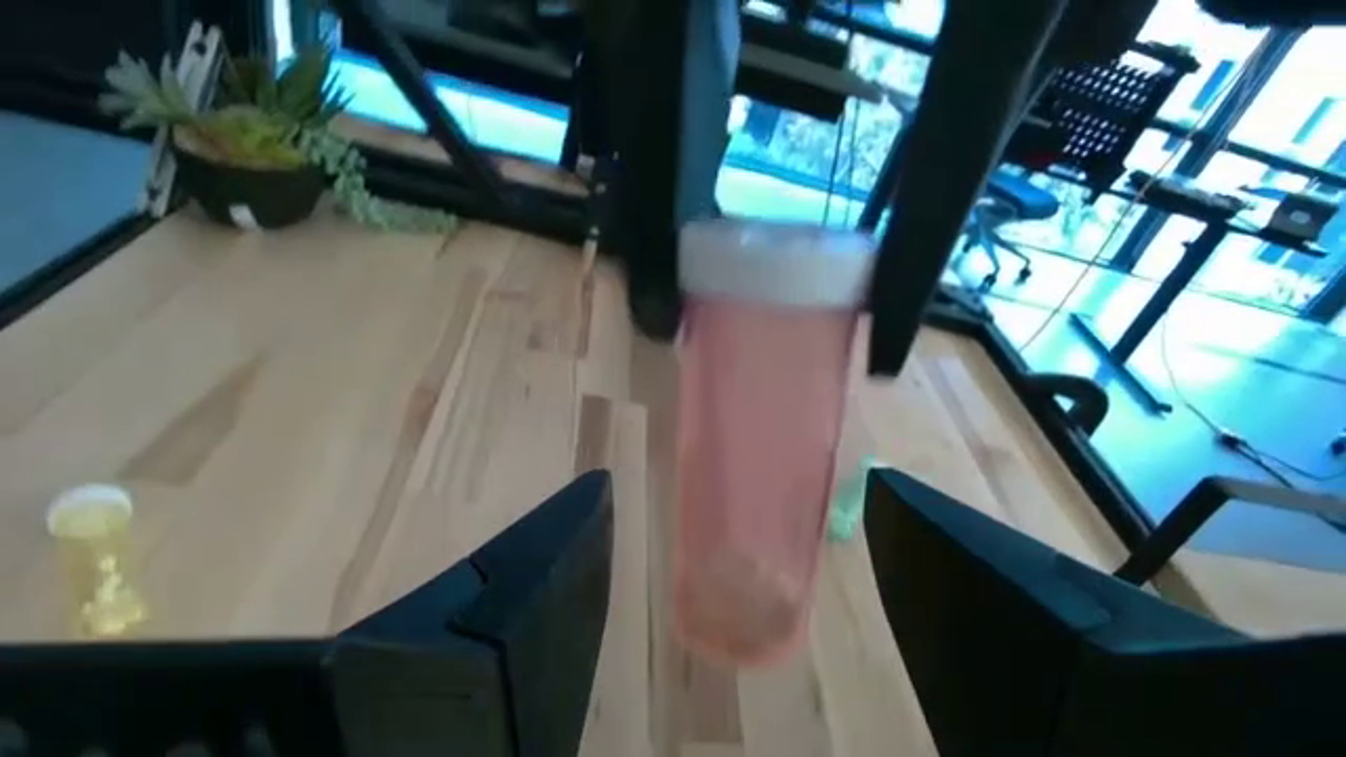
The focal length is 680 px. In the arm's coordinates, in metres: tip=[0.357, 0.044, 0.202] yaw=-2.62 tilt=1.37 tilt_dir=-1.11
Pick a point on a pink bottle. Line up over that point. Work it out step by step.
Pink bottle: at (762, 474)
Where the gripper would land: below the picture
Gap right in the picture ≈ -0.003 m
Gap up in the picture ≈ -0.010 m (measured in the arm's xy plane; from this camera angle, the point appears above the landing spot)
Picture right, in the arm's axes = (cos(yaw), sin(yaw)) = (cos(-2.62), sin(-2.62)) = (-0.867, -0.498)
Picture up, in the arm's axes = (-sin(yaw), cos(yaw)) = (0.498, -0.867)
Move = gap right × picture right + gap up × picture up = -0.003 × (-0.867, -0.498) + (-0.010) × (0.498, -0.867) = (-0.002, 0.010) m
Target = tip + move = (0.357, 0.044) + (-0.002, 0.010) = (0.355, 0.054) m
Length of the move = √((-0.002)² + 0.010²) = 0.010 m
Lined up before the move (within 0.02 m)? 0.010 < 0.02, so yes
